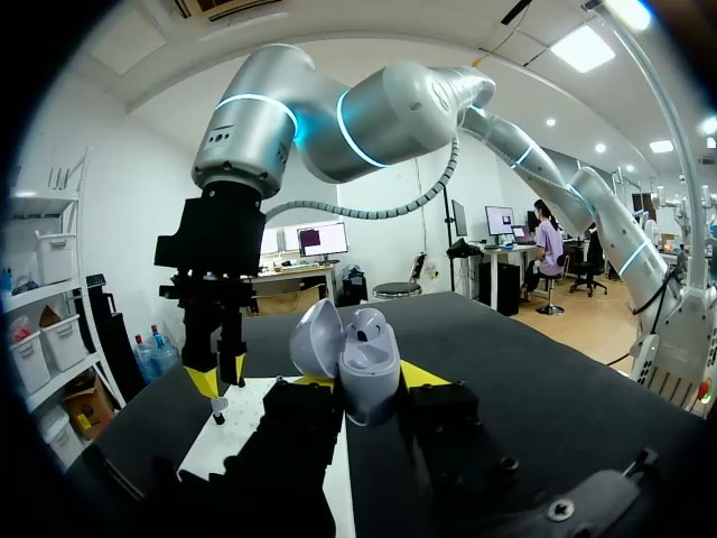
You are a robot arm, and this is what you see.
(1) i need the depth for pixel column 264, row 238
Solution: approx. 2.83 meters
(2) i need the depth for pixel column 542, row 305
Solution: approx. 2.16 meters
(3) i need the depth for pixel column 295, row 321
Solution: approx. 0.56 meters
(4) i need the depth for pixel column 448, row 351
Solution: approx. 0.33 meters
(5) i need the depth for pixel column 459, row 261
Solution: approx. 2.80 meters
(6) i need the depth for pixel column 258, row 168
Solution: approx. 0.16 meters
